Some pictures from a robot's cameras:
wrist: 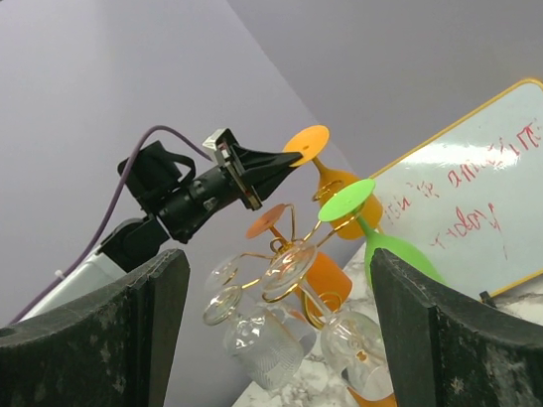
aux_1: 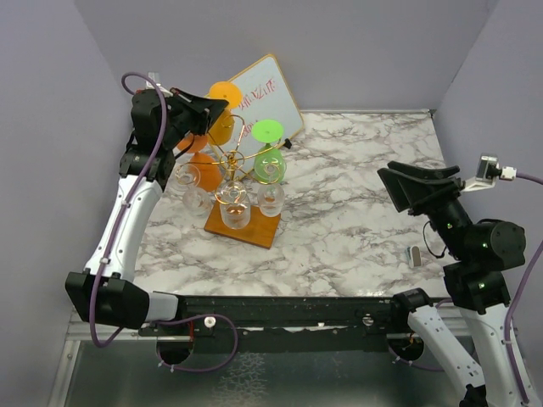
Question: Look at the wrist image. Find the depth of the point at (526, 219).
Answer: Around 589 mm.

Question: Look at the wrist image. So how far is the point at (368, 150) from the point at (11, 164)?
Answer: Around 796 mm.

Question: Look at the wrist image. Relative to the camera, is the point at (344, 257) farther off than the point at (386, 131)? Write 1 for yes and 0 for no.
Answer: 1

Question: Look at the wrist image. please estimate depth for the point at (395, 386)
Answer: Around 112 mm.

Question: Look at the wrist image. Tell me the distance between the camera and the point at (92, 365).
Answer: Around 81 mm.

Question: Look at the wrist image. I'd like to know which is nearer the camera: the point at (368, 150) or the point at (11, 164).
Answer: The point at (11, 164).

